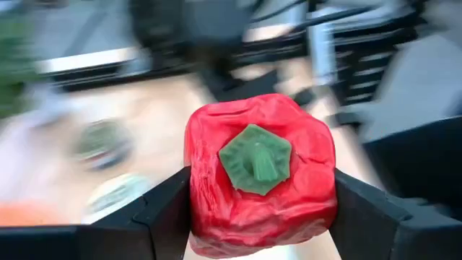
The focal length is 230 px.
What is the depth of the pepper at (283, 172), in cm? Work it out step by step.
True span: about 5.3 cm
Edge pixels: (190, 179), (334, 169)
Apparent span = sqrt((334 - 190)^2 + (179 - 169)^2) = 144 px
Distance from the camera = focal length * true span / apparent span = 230 * 5.3 / 144 = 8.5 cm
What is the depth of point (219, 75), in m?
0.262
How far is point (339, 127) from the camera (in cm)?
40.9
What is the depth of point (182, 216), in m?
0.083
